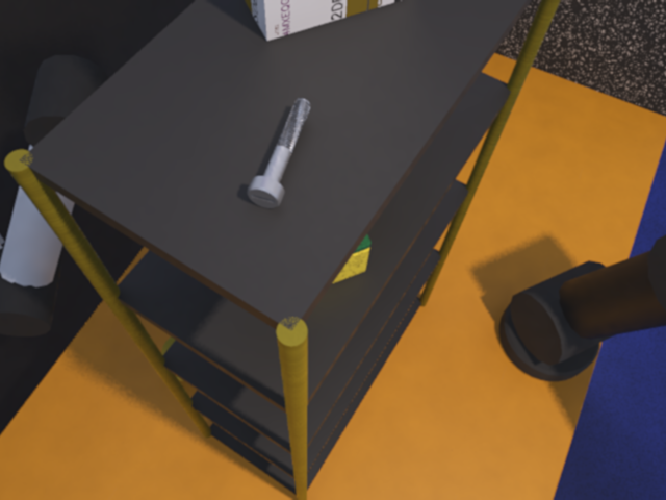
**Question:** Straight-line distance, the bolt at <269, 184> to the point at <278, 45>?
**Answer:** 0.099 meters

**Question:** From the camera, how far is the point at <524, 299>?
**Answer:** 0.780 meters

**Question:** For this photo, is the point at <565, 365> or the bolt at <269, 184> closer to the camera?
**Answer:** the bolt at <269, 184>

